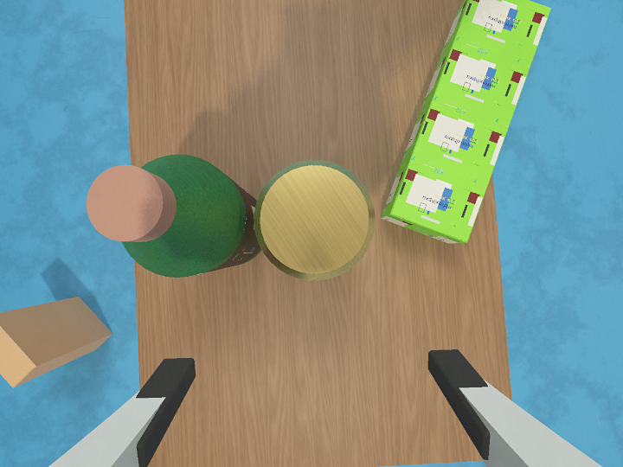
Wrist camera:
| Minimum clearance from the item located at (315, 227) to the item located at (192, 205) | 7 millimetres |
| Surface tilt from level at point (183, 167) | 59° |
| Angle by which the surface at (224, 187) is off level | 59° |
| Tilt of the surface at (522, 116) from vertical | 90° |
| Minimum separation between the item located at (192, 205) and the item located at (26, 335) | 105 millimetres |
